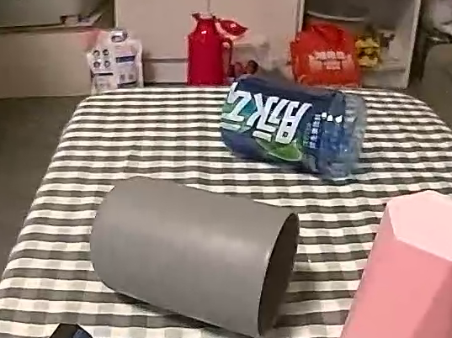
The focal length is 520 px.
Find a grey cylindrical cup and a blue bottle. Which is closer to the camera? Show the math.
Grey cylindrical cup: at (195, 253), depth ~ 25.4 cm
Blue bottle: at (302, 128), depth ~ 40.7 cm
Comparison: 25.4 < 40.7
Closer to the camera: grey cylindrical cup
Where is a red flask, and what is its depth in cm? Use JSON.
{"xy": [209, 48], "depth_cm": 157.9}
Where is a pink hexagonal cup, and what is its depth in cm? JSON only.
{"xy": [433, 245], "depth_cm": 20.9}
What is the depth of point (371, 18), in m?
2.082
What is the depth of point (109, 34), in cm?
176.1
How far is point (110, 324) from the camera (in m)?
0.281
